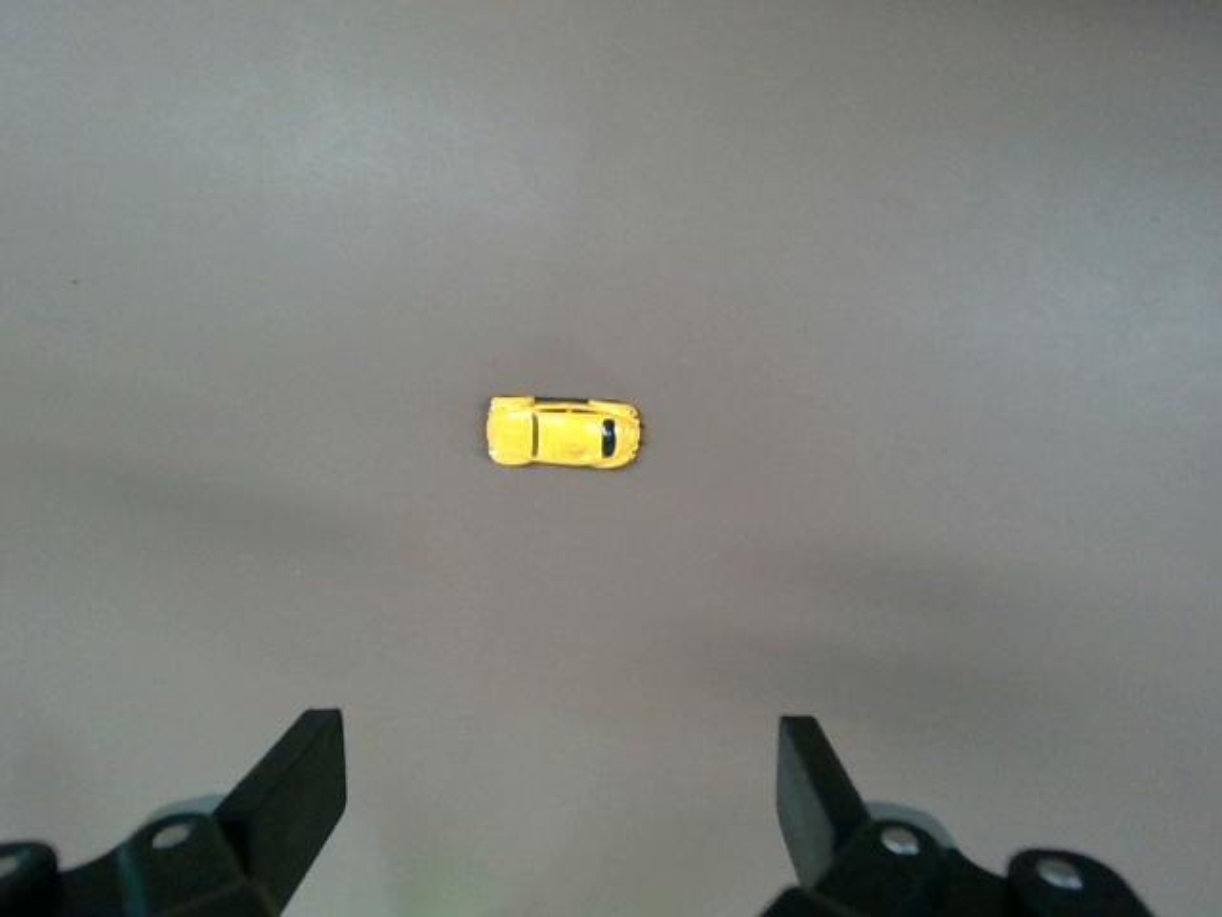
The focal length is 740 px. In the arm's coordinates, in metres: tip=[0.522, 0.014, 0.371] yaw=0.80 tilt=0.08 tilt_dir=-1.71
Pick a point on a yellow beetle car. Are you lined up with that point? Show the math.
Yellow beetle car: pixel (554, 430)
Where the gripper would land: (626, 465)
Error right in the picture ≈ -0.046 m
Error up in the picture ≈ 0.028 m
Picture right, in the arm's axes = (cos(yaw), sin(yaw)) = (cos(0.80), sin(0.80)) = (0.697, 0.717)
Picture up, in the arm's axes = (-sin(yaw), cos(yaw)) = (-0.717, 0.697)
Move = error right * picture right + error up * picture up = -0.046 * (0.697, 0.717) + 0.028 * (-0.717, 0.697) = (-0.052, -0.013) m
New position = tip + move = (0.522, 0.014) + (-0.052, -0.013) = (0.470, 0.001) m
Length of the move = sqrt((-0.052)^2 + (-0.013)^2) = 0.054 m
Lined up (within 0.02 m)? 0.054 >= 0.02, so no
